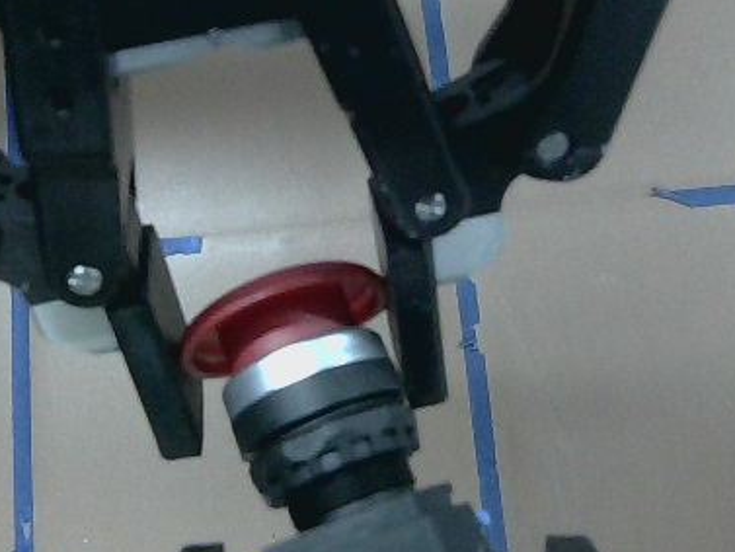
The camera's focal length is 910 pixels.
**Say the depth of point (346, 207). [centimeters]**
Looks like 48.4 cm.

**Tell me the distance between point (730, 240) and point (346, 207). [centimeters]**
They're about 19.7 cm apart.

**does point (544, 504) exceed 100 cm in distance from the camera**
No.

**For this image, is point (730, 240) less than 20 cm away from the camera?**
No.

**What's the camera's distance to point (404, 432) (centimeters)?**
Approximately 15.1 cm.

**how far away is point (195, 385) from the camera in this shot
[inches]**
That's 6.7 in.

